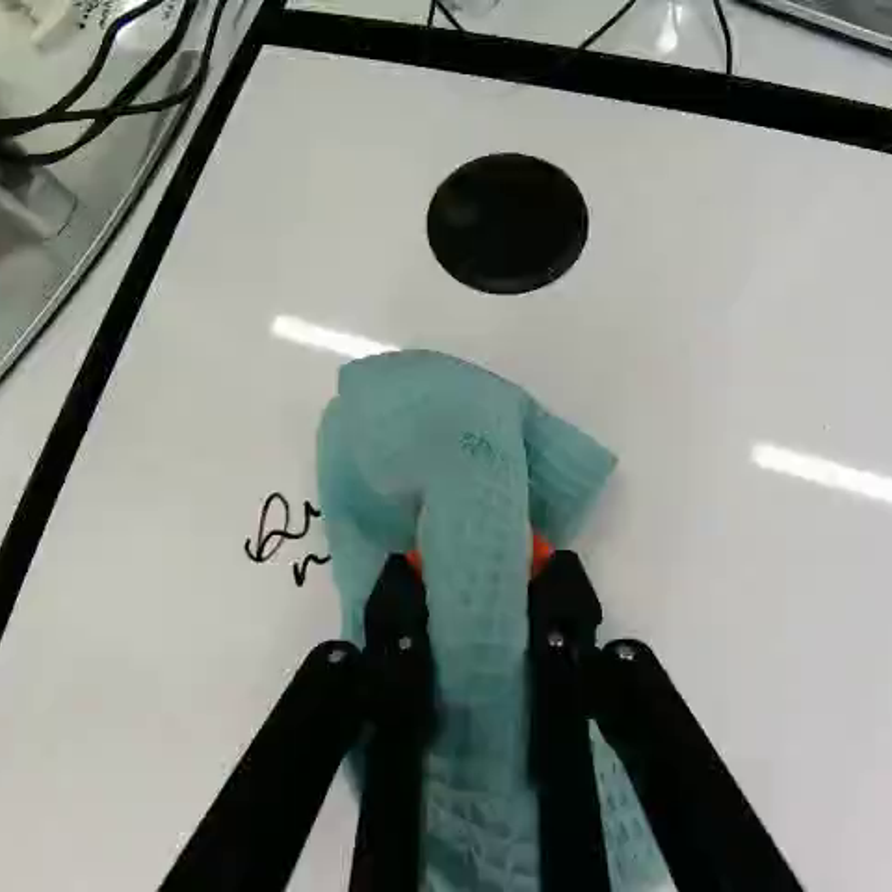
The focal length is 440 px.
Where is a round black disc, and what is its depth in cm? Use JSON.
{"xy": [506, 218], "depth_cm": 24.8}
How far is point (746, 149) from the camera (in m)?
0.250
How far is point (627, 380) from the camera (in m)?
0.227
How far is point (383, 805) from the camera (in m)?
0.088
